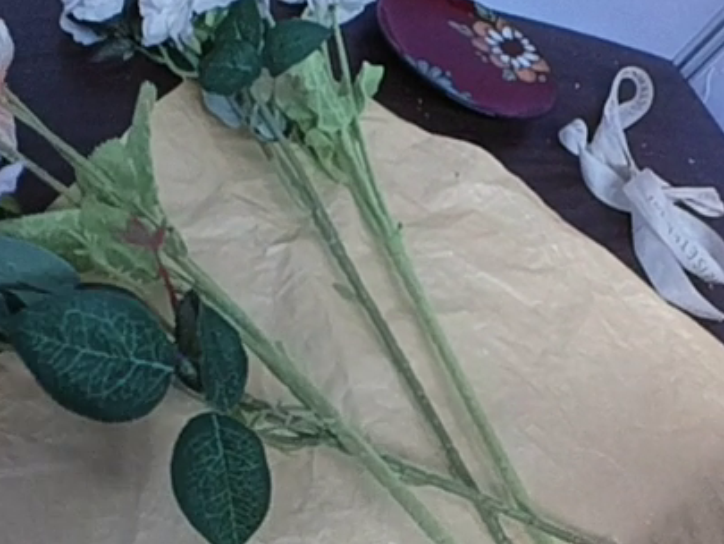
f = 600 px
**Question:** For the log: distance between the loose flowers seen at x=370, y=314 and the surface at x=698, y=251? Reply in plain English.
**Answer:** The direct distance between the loose flowers seen at x=370, y=314 and the surface at x=698, y=251 works out to 0.269 meters.

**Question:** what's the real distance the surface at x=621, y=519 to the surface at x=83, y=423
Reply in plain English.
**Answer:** distance from the surface at x=621, y=519 to the surface at x=83, y=423 is roughly 0.261 meters

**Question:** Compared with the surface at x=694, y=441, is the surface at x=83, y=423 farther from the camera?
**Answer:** No

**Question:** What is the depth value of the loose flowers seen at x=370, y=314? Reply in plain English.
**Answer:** In this image, the depth of the loose flowers seen at x=370, y=314 is roughly 0.280 meters.

